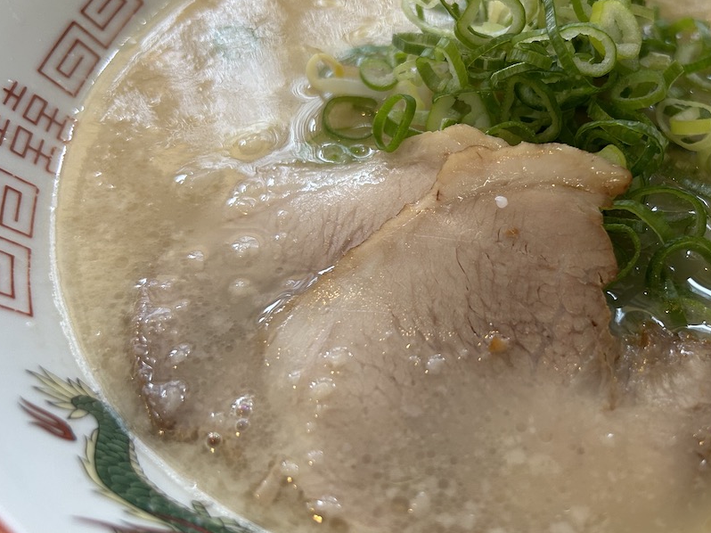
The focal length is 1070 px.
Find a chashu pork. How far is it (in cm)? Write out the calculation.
Position in the image: (482, 380)
Edges: (251, 444), (709, 345)
Span in pixels = sqrt((709 - 251)^2 + (444 - 345)^2) = 469 px
True span: about 8.4 cm
Distance from the camera = focal length * true span / span in pixels = 1070 * 8.4 / 469 = 19.2 cm
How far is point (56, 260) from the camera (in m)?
0.208
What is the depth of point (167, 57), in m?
0.246
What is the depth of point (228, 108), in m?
0.236
